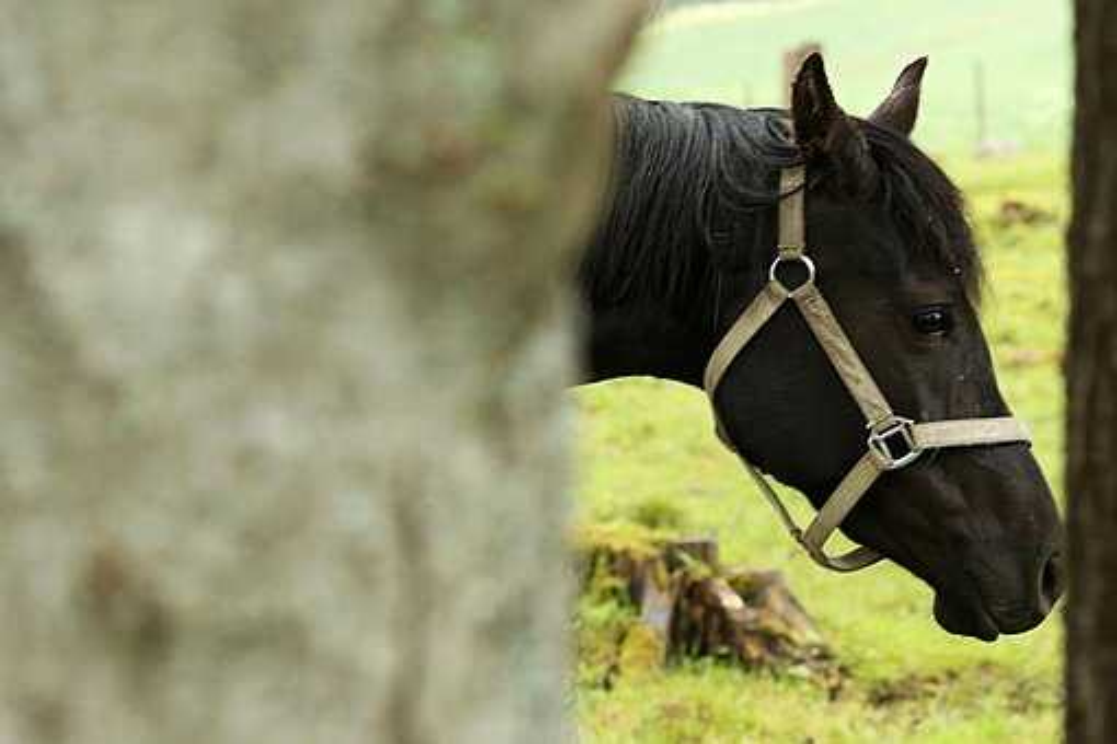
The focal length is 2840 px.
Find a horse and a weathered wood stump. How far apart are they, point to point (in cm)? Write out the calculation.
Horse: pixel (874, 296), depth ≈ 306.3 cm
Weathered wood stump: pixel (704, 607), depth ≈ 473.1 cm
Offset across the image ≈ 48.3 cm
Depth offset = 473.1 − 306.3 = 166.8 cm
Distance = √(offset across the image² + depth offset²) = √(48.3² + 166.8²) = 173.7 cm
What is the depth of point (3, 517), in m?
1.601
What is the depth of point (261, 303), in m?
1.590
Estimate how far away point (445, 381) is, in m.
1.622
